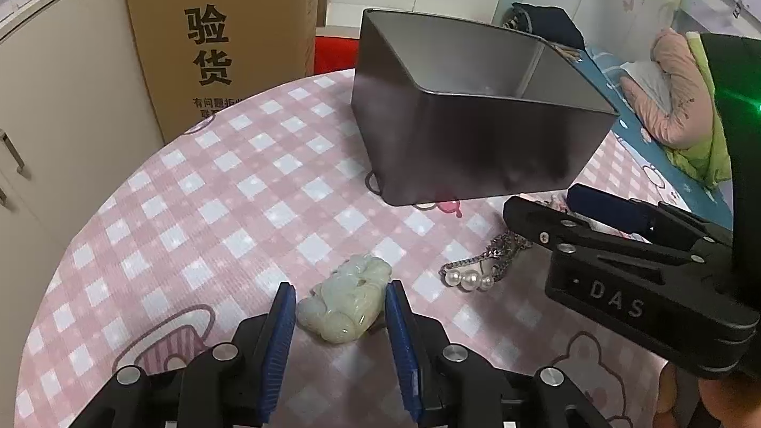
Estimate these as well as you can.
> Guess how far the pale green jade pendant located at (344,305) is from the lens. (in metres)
Close to 0.121 m.
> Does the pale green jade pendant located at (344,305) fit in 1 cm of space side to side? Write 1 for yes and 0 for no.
0
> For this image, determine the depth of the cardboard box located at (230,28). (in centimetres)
The cardboard box located at (230,28) sits about 65.3 cm away.
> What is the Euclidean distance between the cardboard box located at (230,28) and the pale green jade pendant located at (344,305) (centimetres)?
Looks like 75.0 cm.
